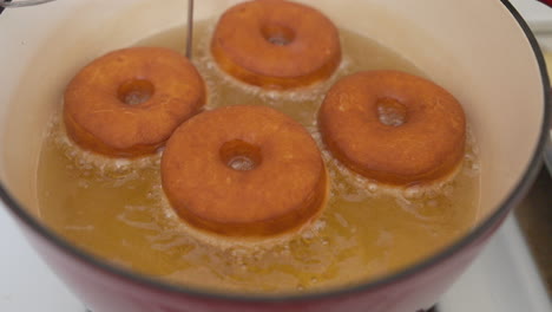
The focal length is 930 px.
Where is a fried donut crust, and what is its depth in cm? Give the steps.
Position in the image: (253, 188)
Endpoints: (162, 164), (327, 182)
Apparent span = √((327 - 162)² + (182 - 164)²) = 166 px
True span ≈ 8.9 cm
Distance = focal length · true span / apparent span = 930 · 8.9 / 166 = 49.9 cm
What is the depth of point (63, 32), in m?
0.571
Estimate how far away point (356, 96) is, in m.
0.547
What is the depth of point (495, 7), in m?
0.524
